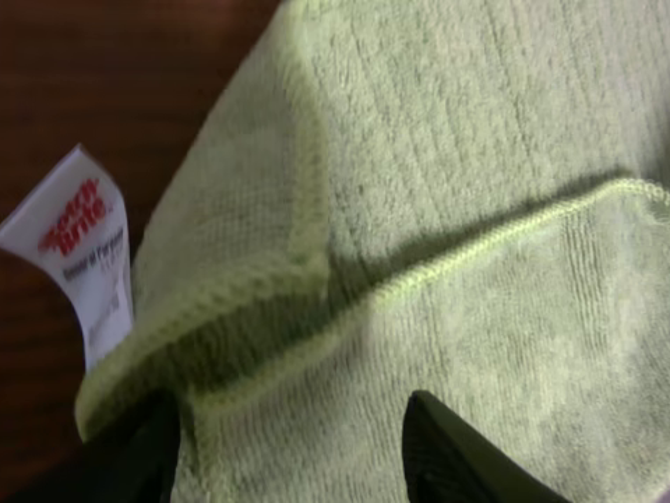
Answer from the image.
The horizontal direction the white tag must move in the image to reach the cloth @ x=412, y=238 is right.
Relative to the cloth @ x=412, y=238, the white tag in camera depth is closer.
